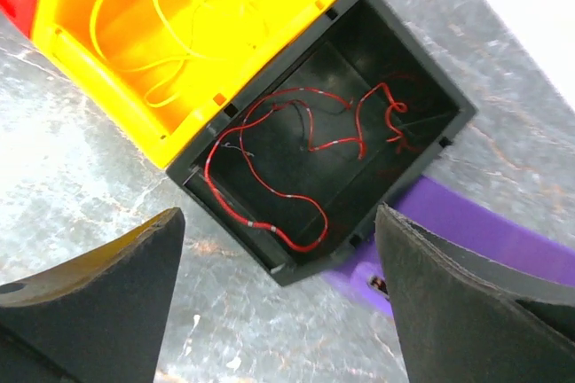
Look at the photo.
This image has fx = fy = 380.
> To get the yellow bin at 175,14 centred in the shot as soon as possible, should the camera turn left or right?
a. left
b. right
a. left
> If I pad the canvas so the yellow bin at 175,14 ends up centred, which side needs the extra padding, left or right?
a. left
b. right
a. left
